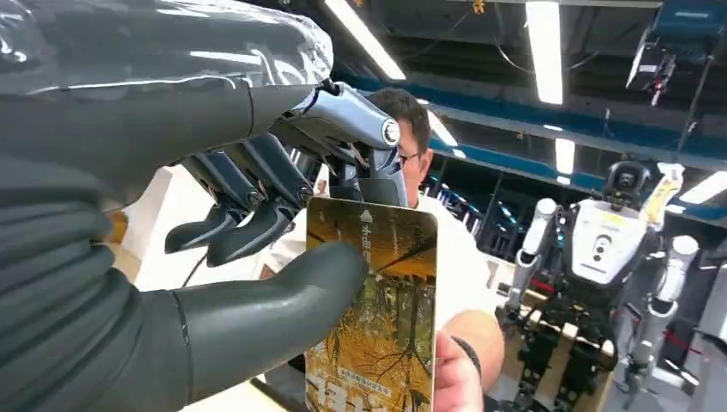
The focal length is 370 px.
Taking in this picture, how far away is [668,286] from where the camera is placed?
4.957 feet

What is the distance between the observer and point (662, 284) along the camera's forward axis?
1523mm

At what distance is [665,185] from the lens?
5.145 ft

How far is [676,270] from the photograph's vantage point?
1504 millimetres

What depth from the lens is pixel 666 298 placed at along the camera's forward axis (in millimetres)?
1509

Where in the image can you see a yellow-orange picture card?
(378, 327)
